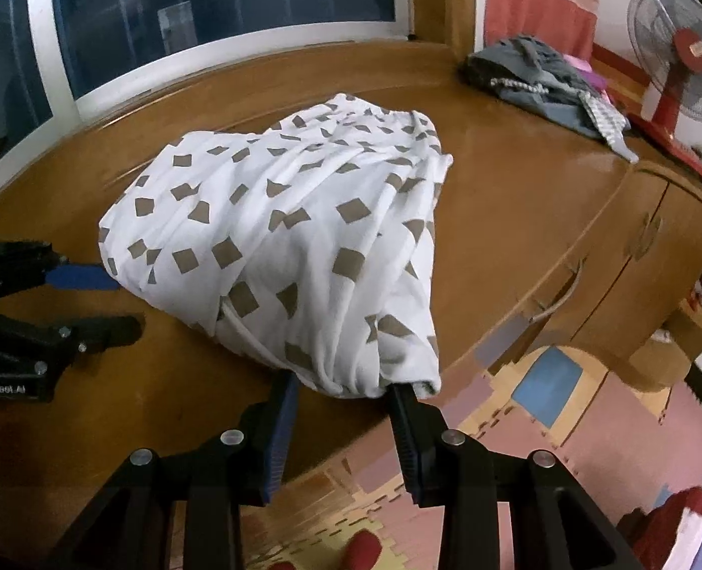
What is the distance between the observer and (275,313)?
0.379ft

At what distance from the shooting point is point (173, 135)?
28.4cm

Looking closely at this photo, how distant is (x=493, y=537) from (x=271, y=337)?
0.326ft

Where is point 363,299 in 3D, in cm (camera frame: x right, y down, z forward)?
(0.4, 0.5, 10.6)

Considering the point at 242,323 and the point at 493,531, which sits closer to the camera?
the point at 493,531

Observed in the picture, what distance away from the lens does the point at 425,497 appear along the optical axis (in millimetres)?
63

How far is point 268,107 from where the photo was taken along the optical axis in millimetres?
343

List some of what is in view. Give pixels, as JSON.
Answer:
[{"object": "dark night window", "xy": [216, 12]}, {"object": "long wooden worktop", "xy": [511, 214]}, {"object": "drawer", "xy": [638, 253]}, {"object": "pink curtain", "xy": [531, 3]}, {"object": "red fan", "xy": [677, 72]}]

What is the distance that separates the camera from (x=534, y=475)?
5.7 cm

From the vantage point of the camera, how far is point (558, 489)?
0.163 ft

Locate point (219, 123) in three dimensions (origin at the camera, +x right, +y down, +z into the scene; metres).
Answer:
(-0.156, -0.199, 0.315)

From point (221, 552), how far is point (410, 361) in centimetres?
8.3

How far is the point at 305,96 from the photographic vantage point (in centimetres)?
36.3

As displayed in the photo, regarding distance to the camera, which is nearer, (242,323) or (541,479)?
(541,479)

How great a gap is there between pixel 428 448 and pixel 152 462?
7.6 cm

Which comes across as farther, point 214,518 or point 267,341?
point 267,341

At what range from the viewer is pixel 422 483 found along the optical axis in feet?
0.213

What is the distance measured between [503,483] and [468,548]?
0.091 feet
